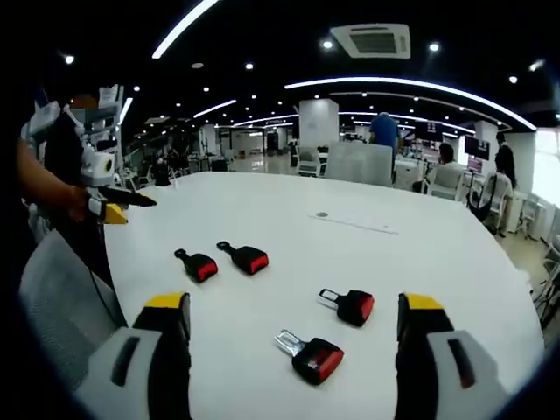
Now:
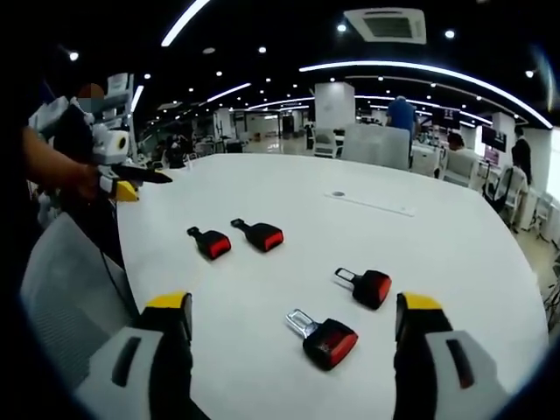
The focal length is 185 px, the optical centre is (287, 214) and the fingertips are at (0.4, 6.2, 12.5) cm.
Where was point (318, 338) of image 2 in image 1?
[306, 355]
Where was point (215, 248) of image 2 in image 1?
[203, 271]
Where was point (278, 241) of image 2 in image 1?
[263, 264]
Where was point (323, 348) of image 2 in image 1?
[311, 365]
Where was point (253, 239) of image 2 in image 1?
[239, 262]
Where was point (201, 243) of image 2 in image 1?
[189, 266]
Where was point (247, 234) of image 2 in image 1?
[233, 257]
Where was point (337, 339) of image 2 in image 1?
[324, 356]
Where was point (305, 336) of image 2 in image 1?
[294, 354]
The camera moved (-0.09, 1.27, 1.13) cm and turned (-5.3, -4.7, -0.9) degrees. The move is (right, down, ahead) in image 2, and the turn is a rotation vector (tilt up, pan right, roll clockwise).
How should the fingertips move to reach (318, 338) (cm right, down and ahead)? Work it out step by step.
Match in image 1: (306, 355)
Lens distortion: too large to triangulate
Depth by eye: about 16.0 cm
Right of the camera: about 3.3 cm
Down from the camera: about 12.9 cm
From the fingertips = (right, down, depth) - fingertips = (3.3, 12.9, 16.0) - (0.4, 6.2, 12.5) = (2.9, 6.7, 3.5) cm
Between the fingers? no
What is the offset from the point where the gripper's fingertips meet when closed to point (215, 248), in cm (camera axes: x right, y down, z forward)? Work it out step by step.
Match in image 1: (203, 271)
Lens distortion: too large to triangulate
Depth by eye: about 31.5 cm
Right of the camera: about -13.0 cm
Down from the camera: about 6.3 cm
From the fingertips = (right, down, depth) - fingertips = (-13.0, 6.3, 31.5) - (0.4, 6.2, 12.5) = (-13.4, 0.1, 19.0) cm
Between the fingers? no
